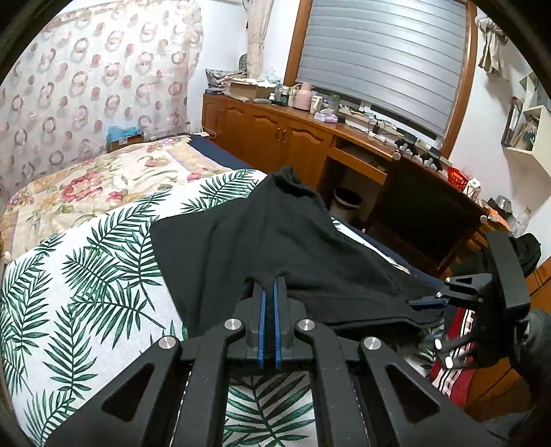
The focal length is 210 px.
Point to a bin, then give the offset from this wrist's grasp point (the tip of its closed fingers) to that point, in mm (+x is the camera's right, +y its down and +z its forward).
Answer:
[346, 205], offset (565, -233, 1376)

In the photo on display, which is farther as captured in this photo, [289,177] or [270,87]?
[270,87]

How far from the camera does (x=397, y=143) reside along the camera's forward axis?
3.754ft

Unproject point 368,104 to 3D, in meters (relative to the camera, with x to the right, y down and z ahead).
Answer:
(0.775, -1.001, 1.326)

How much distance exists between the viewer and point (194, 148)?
3.931 feet

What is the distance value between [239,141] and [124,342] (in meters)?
1.883

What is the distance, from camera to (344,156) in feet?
3.936

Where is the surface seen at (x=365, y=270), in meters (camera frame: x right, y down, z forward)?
(0.113, 0.046, 0.231)

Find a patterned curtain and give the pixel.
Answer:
(86, 86)

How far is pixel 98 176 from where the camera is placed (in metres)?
0.813

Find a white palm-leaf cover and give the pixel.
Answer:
(86, 275)

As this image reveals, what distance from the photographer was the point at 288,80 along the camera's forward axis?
1.627 m

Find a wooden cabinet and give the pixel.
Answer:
(276,131)

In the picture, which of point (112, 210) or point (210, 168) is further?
point (210, 168)

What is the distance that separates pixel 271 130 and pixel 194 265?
1524mm

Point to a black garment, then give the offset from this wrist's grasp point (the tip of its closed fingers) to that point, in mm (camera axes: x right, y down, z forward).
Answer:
[276, 241], offset (7, -24, 114)

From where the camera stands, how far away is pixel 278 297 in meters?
0.098

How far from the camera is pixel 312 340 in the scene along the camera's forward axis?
0.230 ft

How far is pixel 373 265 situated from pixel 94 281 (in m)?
0.336

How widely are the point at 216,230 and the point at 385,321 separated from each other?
20.2 centimetres

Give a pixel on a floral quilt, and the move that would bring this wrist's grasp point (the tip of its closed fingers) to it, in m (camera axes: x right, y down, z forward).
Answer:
(103, 179), offset (-0.839, -0.299, 0.675)

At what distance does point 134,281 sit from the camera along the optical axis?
0.201 meters

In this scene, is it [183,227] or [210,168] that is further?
[210,168]
